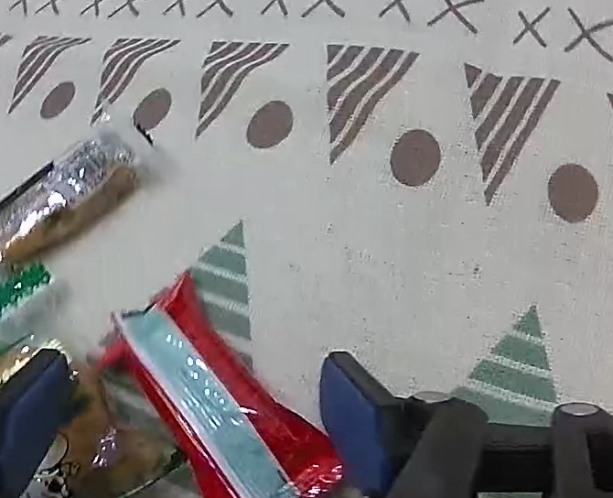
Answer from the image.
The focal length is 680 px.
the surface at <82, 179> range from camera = 0.20 m
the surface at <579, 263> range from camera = 0.17 m
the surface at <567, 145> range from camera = 0.18 m
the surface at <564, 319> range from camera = 0.16 m
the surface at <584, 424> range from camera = 0.09 m
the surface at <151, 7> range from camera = 0.26 m
